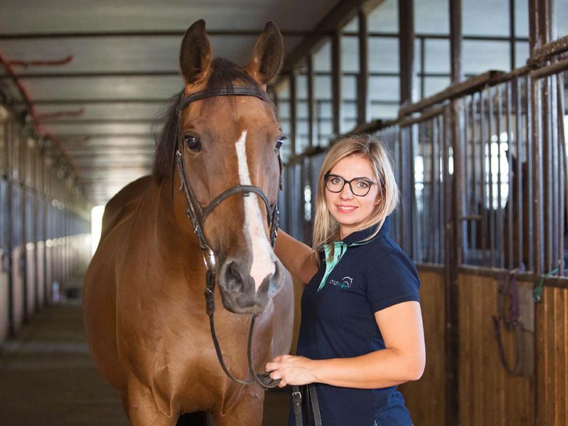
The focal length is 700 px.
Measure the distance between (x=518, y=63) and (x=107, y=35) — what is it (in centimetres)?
481

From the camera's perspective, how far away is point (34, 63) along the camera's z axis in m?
7.70

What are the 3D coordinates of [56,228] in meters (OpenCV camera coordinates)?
(-5.12, 0.36, 15.79)

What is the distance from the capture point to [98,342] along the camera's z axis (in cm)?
290

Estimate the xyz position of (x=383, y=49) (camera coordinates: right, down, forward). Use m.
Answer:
(1.08, -1.78, 7.59)

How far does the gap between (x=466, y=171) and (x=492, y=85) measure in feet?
1.83

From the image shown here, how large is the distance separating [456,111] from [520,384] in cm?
141

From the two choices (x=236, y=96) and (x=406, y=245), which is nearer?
(x=236, y=96)

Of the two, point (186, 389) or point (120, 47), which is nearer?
point (186, 389)

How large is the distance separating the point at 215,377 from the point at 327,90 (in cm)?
824

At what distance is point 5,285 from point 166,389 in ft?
22.5

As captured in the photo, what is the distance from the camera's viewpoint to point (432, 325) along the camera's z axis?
12.5ft

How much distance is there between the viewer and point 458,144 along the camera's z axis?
3503 millimetres

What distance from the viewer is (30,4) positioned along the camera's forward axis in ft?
19.0

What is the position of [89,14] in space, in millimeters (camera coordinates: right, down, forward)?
(-1704, -1739, 6131)

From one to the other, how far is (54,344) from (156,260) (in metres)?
6.56

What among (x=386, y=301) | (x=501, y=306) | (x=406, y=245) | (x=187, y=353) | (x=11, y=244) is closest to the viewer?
(x=386, y=301)

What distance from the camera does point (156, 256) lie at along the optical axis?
211 centimetres

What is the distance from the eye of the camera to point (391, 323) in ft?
4.82

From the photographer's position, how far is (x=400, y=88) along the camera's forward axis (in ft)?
15.2

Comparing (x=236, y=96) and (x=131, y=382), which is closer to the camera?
(x=236, y=96)

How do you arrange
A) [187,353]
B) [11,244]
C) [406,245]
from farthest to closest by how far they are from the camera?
[11,244] > [406,245] > [187,353]

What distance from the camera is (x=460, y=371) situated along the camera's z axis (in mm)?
3435
